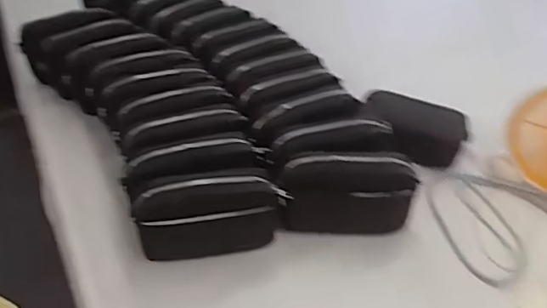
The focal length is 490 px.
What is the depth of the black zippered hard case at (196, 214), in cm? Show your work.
Opposite edges: (132, 217), (277, 201)
Physical size ≈ 21.5 cm
Apparent size = sqrt((277 - 132)^2 + (217 - 201)^2) = 146 px
Distance = focal length * physical size / apparent size = 490 * 21.5 / 146 = 72.2 cm
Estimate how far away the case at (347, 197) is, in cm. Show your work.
Opposite edges: (276, 181), (418, 181)
Physical size ≈ 21.6 cm
Apparent size = 418 - 276 = 142 px
Distance = focal length * physical size / apparent size = 490 * 21.6 / 142 = 74.5 cm
